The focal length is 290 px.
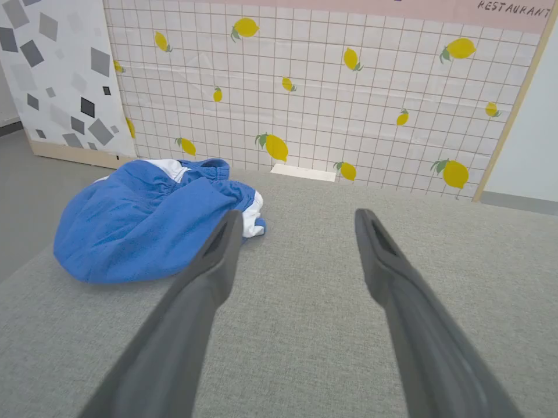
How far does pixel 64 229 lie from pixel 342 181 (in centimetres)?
82.8

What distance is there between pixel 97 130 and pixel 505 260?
1339 millimetres

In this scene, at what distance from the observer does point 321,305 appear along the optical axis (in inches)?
9.97

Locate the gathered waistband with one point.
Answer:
(210,172)

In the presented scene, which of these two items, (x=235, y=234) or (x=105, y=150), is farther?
(x=105, y=150)

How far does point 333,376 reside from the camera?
20.5 cm

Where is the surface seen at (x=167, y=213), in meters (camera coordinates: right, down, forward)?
(-0.103, 0.003, 0.264)

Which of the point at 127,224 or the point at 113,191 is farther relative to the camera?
the point at 113,191

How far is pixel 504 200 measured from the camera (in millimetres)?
1038

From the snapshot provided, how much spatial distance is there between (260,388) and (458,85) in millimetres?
882

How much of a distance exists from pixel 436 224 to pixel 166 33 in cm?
93.5

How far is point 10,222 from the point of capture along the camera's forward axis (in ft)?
3.049

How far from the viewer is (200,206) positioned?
27.9cm

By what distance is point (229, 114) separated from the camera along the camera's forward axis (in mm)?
957

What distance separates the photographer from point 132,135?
110.4cm

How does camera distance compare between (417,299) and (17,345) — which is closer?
(417,299)

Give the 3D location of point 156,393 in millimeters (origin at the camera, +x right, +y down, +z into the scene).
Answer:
(-23, 35, 54)

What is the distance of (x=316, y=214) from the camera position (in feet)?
1.216
